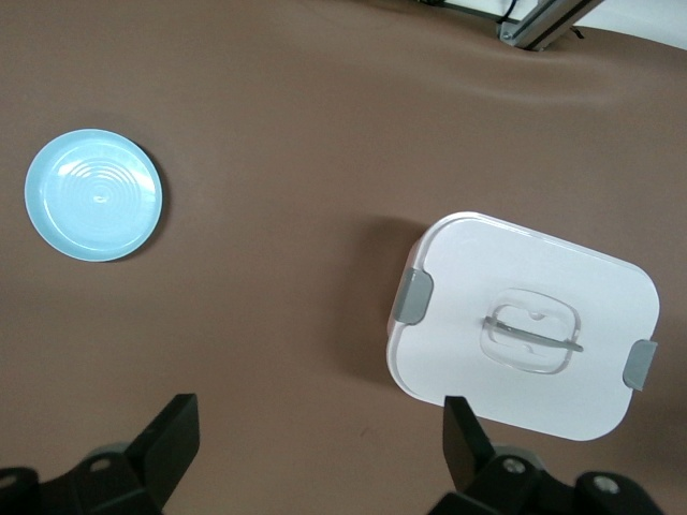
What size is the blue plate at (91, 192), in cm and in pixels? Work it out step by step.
Physical size ≈ 18.5 cm
Opposite edges: (25, 195), (161, 195)
Apparent size = 161 - 25 = 136 px
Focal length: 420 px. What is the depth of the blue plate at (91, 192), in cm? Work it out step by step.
Depth = focal length × physical size / apparent size = 420 × 18.5 / 136 = 57.1 cm
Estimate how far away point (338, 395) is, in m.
0.649
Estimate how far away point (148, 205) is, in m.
0.596
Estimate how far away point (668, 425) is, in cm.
70.1
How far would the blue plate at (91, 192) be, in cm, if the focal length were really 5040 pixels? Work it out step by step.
Depth = focal length × physical size / apparent size = 5040 × 18.5 / 136 = 685.6 cm
